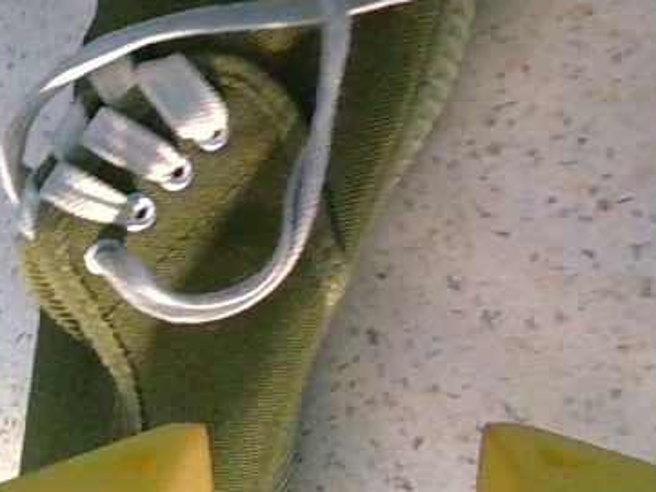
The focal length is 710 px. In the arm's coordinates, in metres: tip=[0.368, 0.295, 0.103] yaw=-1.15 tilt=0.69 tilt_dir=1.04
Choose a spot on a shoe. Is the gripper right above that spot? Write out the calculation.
Shoe: pixel (260, 78)
Going straight down, the gripper lands at: (501, 366)
Offset right in the image: about -0.036 m
Offset up in the image: about 0.063 m
Image right, in the arm's axes = (cos(yaw), sin(yaw)) = (cos(-1.15), sin(-1.15)) = (0.408, -0.913)
Image up, in the arm's axes = (-sin(yaw), cos(yaw)) = (0.913, 0.408)
Move = offset right * image right + offset up * image up = -0.036 * (0.408, -0.913) + 0.063 * (0.913, 0.408) = (0.043, 0.059) m
New position = tip + move = (0.368, 0.295) + (0.043, 0.059) = (0.411, 0.354) m
Length of the move = sqrt(0.043^2 + 0.059^2) = 0.073 m
Lined up (within 0.02 m)? 0.073 >= 0.02, so no
